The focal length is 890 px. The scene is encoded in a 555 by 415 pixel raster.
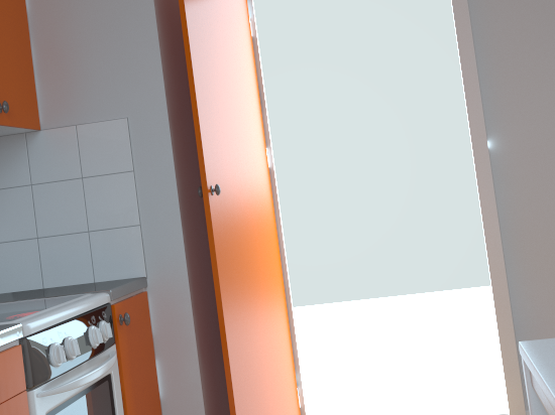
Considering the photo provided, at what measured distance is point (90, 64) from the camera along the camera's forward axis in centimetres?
308

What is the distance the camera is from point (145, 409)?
2.90 m

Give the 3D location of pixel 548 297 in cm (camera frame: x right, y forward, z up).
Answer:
(113, 376, -37)

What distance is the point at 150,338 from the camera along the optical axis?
3.04m

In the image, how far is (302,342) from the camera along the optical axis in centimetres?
1310

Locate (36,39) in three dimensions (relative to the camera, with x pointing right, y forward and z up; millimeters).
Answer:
(-845, 3103, 590)

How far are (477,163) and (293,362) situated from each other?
3.77 feet

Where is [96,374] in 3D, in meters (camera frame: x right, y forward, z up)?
(-0.48, 2.38, -0.44)

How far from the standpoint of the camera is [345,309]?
15994 millimetres

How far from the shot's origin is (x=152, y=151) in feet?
10.0

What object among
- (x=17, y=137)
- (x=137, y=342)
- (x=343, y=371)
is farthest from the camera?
(x=343, y=371)

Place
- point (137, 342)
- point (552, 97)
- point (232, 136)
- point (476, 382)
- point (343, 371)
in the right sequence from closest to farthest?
point (137, 342) < point (232, 136) < point (552, 97) < point (476, 382) < point (343, 371)

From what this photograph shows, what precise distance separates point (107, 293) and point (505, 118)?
1924mm

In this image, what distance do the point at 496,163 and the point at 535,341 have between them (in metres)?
2.29

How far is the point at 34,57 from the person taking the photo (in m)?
3.11

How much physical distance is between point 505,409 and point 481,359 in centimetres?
227

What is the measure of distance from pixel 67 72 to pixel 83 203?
1.52 ft

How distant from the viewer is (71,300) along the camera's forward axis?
2.51 metres

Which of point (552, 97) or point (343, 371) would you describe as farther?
point (343, 371)

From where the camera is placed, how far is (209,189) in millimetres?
3030

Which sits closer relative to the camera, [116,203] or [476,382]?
[116,203]

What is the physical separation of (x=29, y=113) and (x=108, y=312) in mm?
804

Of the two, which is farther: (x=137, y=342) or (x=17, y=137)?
(x=17, y=137)
